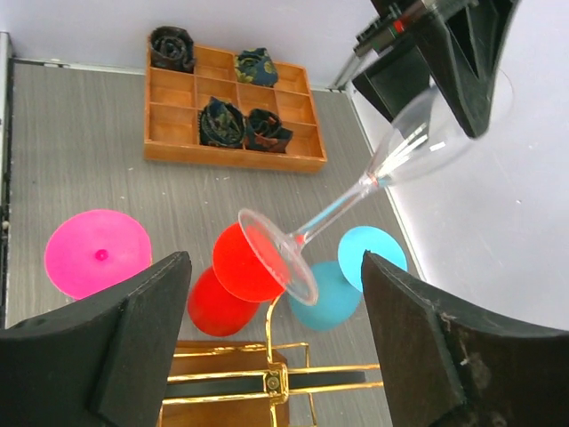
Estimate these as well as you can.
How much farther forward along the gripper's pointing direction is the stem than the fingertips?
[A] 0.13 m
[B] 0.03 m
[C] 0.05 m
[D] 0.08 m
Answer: D
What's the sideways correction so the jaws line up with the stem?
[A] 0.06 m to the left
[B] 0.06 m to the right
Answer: B
